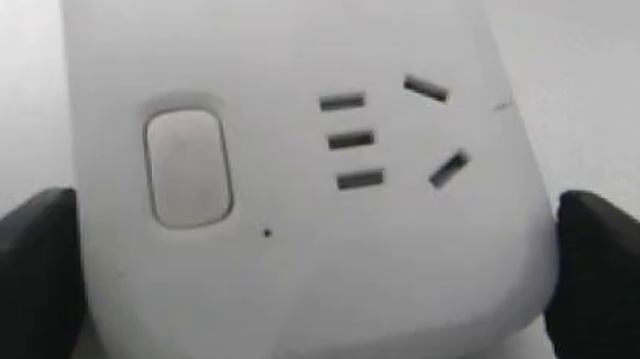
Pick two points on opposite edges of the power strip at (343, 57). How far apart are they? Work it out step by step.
Real size ≈ 6.9 cm
Endpoints: (69, 82), (495, 44)
Size in pixels = sqrt((495 - 69)^2 + (82 - 44)^2) = 428 px
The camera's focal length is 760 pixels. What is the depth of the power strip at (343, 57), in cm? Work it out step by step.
Distance = focal length * real size / size in pixels = 760 * 6.9 / 428 = 12.3 cm
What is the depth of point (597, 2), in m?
0.174
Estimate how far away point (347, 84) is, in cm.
11.9
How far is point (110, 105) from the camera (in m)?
0.112
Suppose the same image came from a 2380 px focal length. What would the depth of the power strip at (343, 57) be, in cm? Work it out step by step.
Distance = focal length * real size / size in pixels = 2380 * 6.9 / 428 = 38.4 cm
